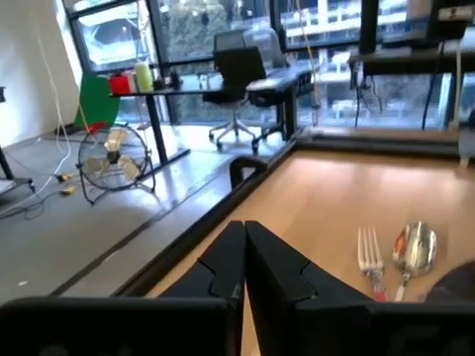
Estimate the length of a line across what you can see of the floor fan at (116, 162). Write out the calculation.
True size ≈ 62.4 cm
Opposite edges: (79, 170), (150, 155)
Size in pixels = √((150 − 79)² + (170 − 155)²) = 73 px
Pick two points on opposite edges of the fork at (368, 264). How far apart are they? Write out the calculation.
True size ≈ 2.9 cm
Opposite edges: (359, 267), (382, 261)
Size in pixels = √((382 − 359)² + (267 − 261)²) = 24 px
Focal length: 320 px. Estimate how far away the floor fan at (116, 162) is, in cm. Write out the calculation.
Depth = focal length × true size ÷ size in pixels = 320 × 62.4 ÷ 73 = 273.5 cm
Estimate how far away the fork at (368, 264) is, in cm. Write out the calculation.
Depth = focal length × true size ÷ size in pixels = 320 × 2.9 ÷ 24 = 38.7 cm
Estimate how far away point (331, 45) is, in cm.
300.5
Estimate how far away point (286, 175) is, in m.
0.62
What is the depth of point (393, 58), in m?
0.90
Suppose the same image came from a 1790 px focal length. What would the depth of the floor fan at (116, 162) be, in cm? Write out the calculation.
Depth = focal length × true size ÷ size in pixels = 1790 × 62.4 ÷ 73 = 1530.1 cm
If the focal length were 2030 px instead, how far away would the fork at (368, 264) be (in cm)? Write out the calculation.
Depth = focal length × true size ÷ size in pixels = 2030 × 2.9 ÷ 24 = 245.3 cm
